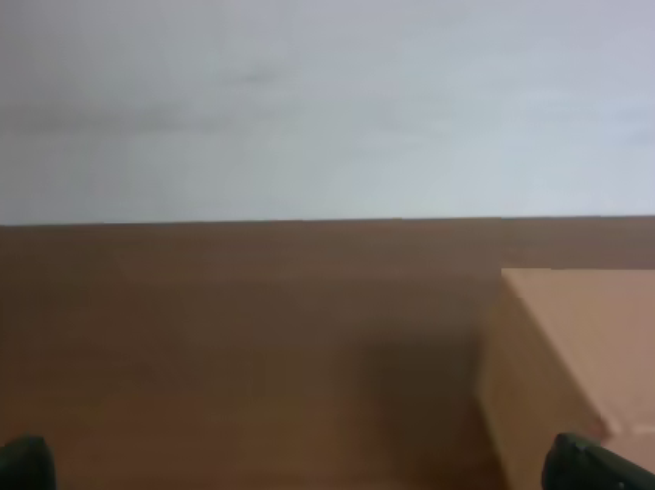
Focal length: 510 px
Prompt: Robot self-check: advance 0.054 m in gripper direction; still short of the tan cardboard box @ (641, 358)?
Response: yes

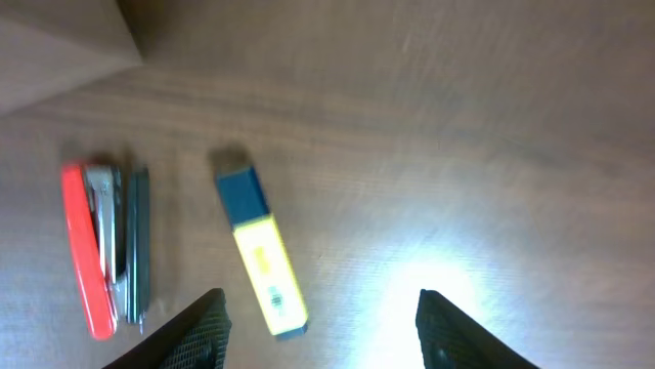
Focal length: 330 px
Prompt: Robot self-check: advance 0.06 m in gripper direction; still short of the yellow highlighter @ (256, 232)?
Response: yes

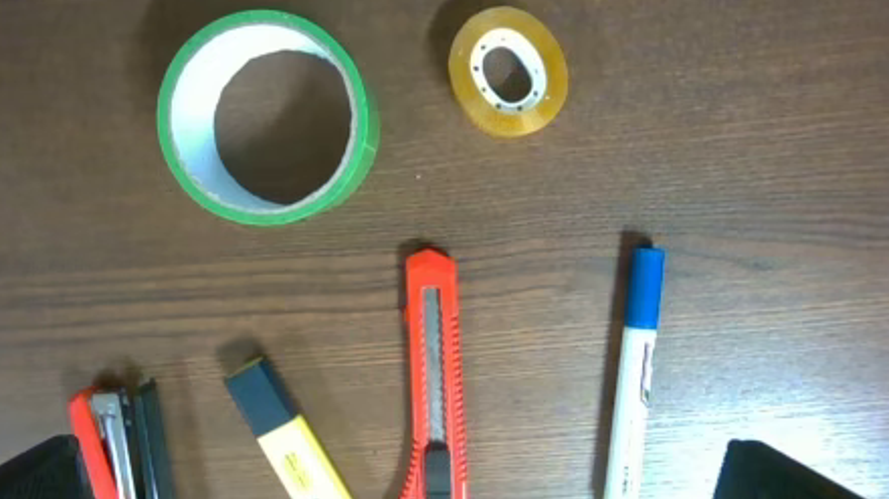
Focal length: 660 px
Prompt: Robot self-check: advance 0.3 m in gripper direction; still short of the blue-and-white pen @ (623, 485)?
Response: no

